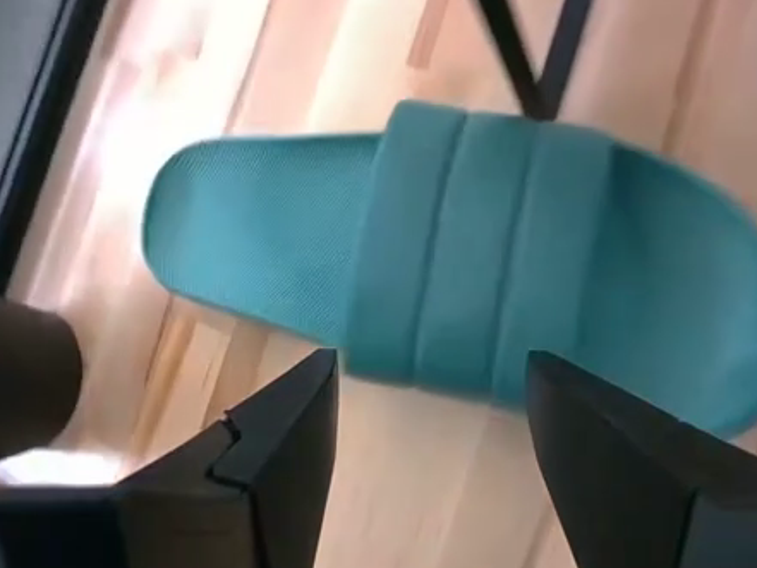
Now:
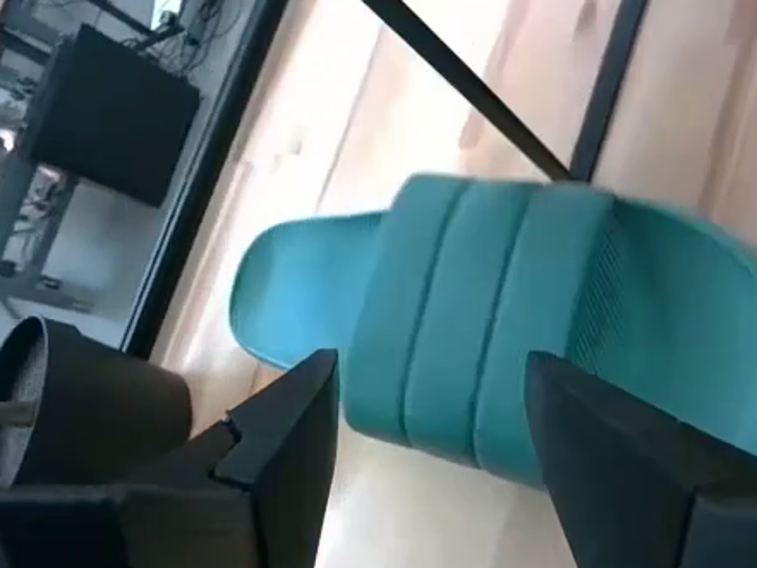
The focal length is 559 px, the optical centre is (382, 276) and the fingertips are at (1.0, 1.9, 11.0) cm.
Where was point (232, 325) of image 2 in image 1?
[147, 259]
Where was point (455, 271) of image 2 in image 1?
[463, 217]
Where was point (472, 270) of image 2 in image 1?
[481, 216]
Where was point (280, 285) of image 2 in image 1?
[203, 216]
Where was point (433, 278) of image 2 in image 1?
[439, 224]
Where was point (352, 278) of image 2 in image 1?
[301, 211]
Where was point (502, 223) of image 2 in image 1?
[509, 169]
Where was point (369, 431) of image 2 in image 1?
[365, 374]
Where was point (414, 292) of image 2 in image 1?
[419, 239]
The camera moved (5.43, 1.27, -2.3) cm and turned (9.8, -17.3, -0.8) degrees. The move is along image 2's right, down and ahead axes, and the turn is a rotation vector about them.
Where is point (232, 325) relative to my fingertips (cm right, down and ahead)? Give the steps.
Same point in image 1: (147, 259)
Lens distortion: small
Corrected for the turn = (147, 259) rotated by (-9.8, 17.3, 0.8) degrees = (327, 352)
Disparity in x = 327 - 232 = 95 px
Pixels from centre = 327 - 382 = -55 px
Depth = (focal length × move right - pixels from centre × move ahead) / disparity = (559 × 5.43 - (-55) × (-2.3)) / 95 = (3035.37 - 126.5) / 95 = 2908.87 / 95 = 30.6 cm
Right of the camera = (x - centre x) × depth / focal length = (232 - 382) × 30.6 / 559 = -8.2 cm
Down from the camera = (y - centre y) × depth / focal length = (325 - 276) × 30.6 / 559 = 2.7 cm
From the fingertips = (right, down, depth) - fingertips = (-8.2, 2.7, 30.6) - (1.0, 1.9, 11.0) = (-9.2, 0.8, 19.6) cm
Would the fingertips close on that exact spot? no
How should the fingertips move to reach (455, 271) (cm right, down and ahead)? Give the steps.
Same point in image 1: (463, 217)
Lens distortion: small
Corrected for the turn = (463, 217) rotated by (-9.8, 17.3, 0.8) degrees = (649, 315)
Disparity in x = 649 - 455 = 194 px
Pixels from centre = 649 - 382 = 267 px
Depth = (focal length × move right - pixels from centre × move ahead) / disparity = (559 × 5.43 - 267 × (-2.3)) / 194 = (3035.37 - (-614.1)) / 194 = 3649.47 / 194 = 18.8 cm
Right of the camera = (x - centre x) × depth / focal length = (455 - 382) × 18.8 / 559 = 2.5 cm
Down from the camera = (y - centre y) × depth / focal length = (271 - 276) × 18.8 / 559 = -0.2 cm
From the fingertips = (right, down, depth) - fingertips = (2.5, -0.2, 18.8) - (1.0, 1.9, 11.0) = (1.5, -2.1, 7.8) cm
Would the fingertips close on that exact spot? no
